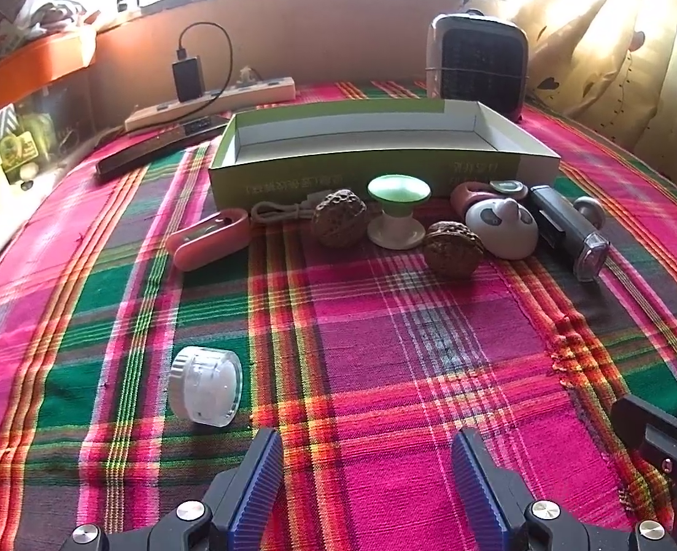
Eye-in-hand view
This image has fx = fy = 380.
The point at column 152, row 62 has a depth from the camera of 21.9 in.
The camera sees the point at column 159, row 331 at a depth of 6.6 in.
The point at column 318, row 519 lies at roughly 3.9 in from the camera.
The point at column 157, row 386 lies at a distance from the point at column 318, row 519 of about 3.5 in.
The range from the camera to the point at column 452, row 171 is 9.2 in.
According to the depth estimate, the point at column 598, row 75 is 21.4 in from the camera.
